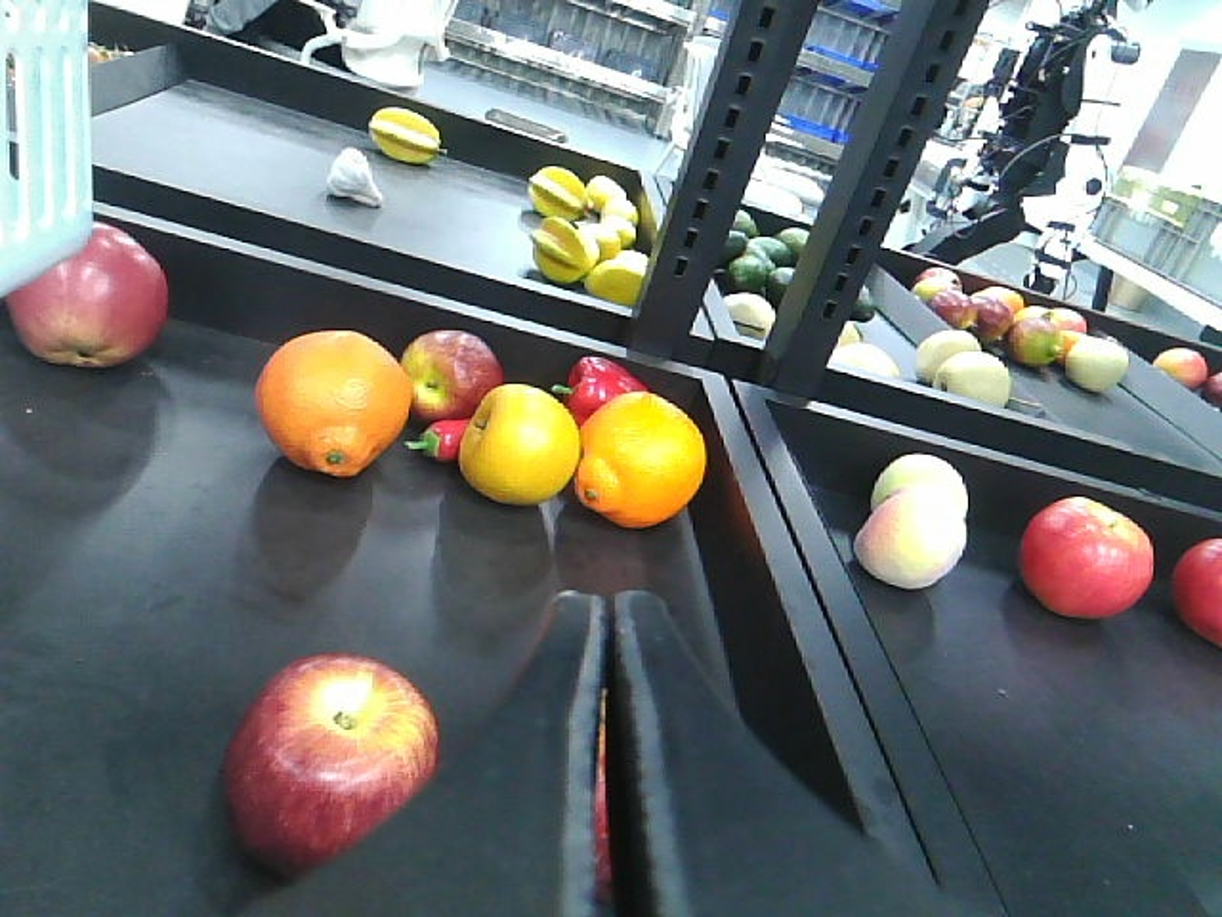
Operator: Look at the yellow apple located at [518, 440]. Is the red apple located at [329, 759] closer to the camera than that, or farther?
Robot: Closer
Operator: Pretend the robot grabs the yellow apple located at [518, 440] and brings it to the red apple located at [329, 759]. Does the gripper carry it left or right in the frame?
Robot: Left
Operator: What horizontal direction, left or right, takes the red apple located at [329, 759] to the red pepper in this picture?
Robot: Right
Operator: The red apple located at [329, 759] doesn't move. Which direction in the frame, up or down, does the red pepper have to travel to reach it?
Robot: Down
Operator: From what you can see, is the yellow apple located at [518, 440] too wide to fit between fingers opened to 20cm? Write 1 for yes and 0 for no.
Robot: 0
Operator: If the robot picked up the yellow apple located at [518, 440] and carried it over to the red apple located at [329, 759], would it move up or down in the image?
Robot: Down
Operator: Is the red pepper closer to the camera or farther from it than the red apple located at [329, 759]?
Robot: Farther
